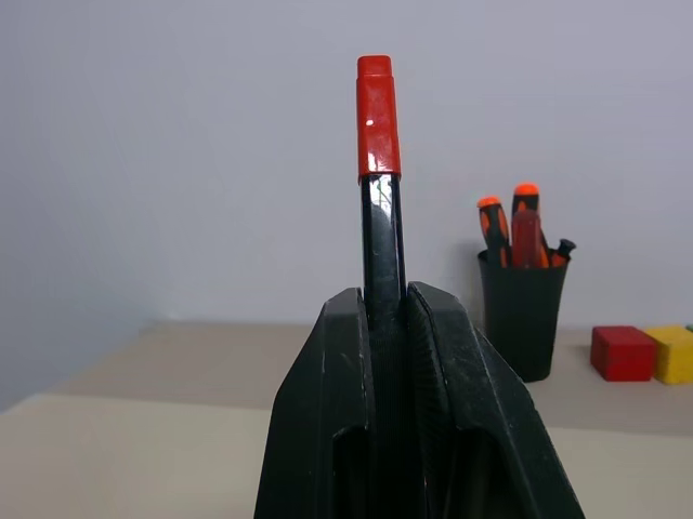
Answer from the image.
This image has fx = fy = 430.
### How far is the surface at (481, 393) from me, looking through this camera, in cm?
6.1 centimeters

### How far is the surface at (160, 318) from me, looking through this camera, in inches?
24.3 inches

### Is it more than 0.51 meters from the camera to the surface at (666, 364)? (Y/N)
N

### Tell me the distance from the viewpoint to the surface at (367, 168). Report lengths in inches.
4.3 inches

